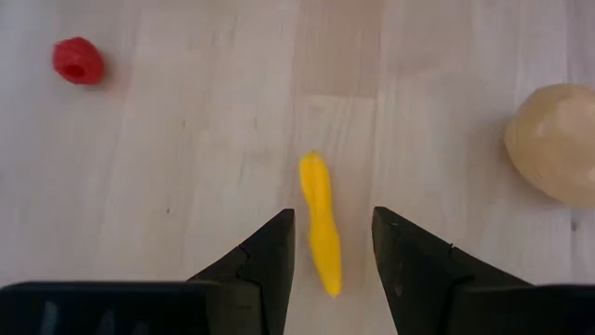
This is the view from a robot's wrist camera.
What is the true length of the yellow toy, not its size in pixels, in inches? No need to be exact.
It measures roughly 3 inches.
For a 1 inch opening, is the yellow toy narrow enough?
yes
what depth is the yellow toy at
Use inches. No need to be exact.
Close to 6 inches.
